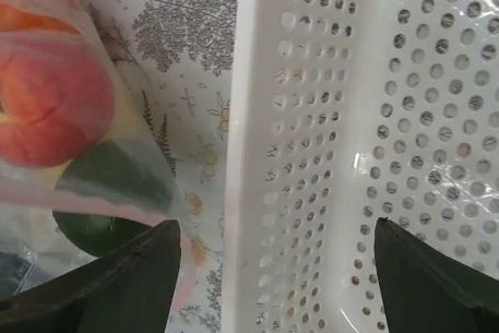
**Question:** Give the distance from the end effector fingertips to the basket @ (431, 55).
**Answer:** 4.9 inches

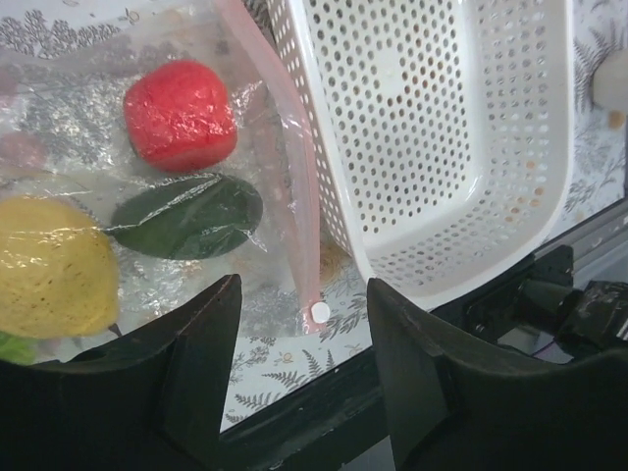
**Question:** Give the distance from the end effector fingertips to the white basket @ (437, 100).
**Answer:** 11.5 inches

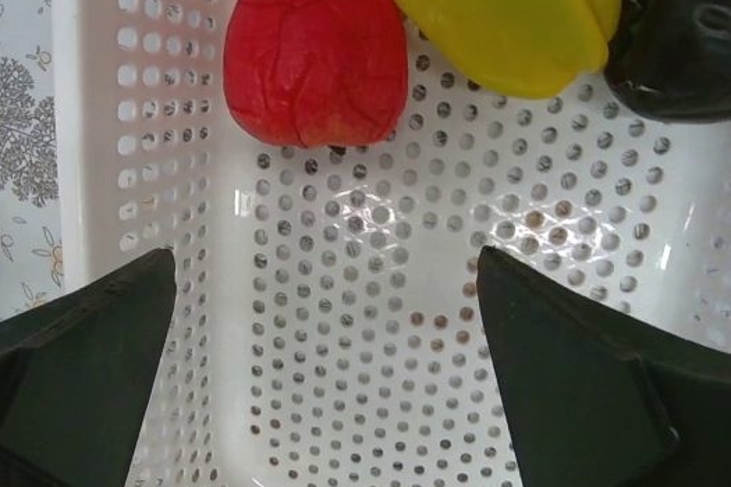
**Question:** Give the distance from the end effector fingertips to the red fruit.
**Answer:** 2.5 inches

